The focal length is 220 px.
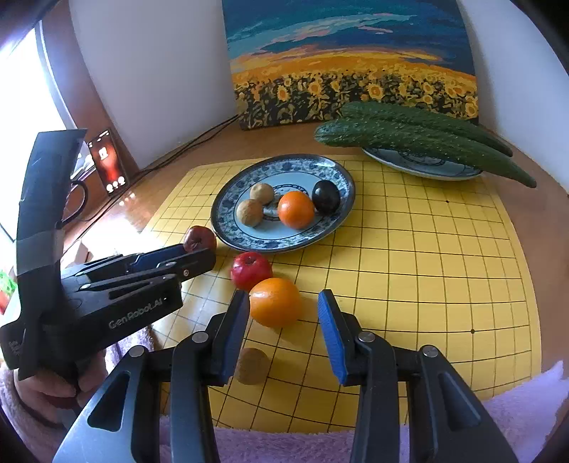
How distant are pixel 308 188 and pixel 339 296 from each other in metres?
0.124

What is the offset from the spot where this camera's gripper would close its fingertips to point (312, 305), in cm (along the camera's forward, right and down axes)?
(2.1, 1.8, 1.1)

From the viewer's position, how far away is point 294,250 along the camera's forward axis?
0.607 feet

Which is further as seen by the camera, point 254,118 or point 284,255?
point 254,118

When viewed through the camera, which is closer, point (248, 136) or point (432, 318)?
point (432, 318)

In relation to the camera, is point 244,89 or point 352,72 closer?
point 352,72

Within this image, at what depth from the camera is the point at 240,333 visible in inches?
3.60

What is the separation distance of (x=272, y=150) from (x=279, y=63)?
0.633 ft

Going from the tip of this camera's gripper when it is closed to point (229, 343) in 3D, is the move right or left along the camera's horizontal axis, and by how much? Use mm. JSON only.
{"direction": "left", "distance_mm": 23}

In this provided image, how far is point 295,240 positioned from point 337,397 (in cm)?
12.3

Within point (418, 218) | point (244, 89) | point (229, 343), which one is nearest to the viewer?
point (229, 343)

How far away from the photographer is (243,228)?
20.8cm

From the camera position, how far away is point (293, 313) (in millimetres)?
130

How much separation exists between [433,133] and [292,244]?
0.607 feet

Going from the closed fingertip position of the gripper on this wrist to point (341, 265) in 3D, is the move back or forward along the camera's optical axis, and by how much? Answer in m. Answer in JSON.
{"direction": "forward", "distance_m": 0.036}

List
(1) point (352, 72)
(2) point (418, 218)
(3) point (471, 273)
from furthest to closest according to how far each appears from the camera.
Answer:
(1) point (352, 72) → (2) point (418, 218) → (3) point (471, 273)

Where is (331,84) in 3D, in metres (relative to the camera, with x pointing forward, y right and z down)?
(0.314, 0.082, -0.275)

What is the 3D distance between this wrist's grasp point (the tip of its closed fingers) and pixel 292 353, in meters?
0.039

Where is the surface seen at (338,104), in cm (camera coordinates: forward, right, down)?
(33.2, 9.5, -24.0)

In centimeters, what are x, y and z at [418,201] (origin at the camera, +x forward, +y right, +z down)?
(18.9, 13.4, -3.8)

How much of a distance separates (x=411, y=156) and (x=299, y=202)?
0.169 meters

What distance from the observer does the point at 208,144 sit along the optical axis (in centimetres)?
42.1

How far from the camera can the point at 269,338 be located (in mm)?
141

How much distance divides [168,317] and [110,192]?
1.446 feet

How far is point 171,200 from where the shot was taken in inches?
11.55

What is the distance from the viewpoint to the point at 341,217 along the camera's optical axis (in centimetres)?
17.7

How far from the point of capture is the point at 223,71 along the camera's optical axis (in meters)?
0.385
